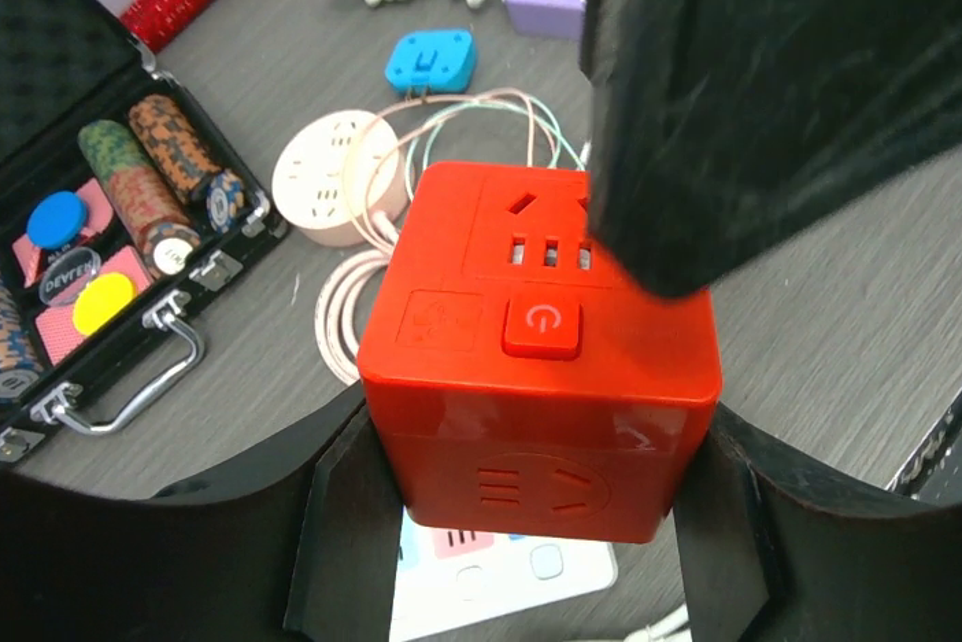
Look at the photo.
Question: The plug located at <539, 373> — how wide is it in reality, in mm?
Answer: 57mm

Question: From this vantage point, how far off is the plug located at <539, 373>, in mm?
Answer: 93mm

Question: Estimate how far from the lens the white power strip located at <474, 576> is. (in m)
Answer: 0.304m

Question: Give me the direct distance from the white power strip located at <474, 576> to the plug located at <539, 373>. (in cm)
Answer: 24.9cm

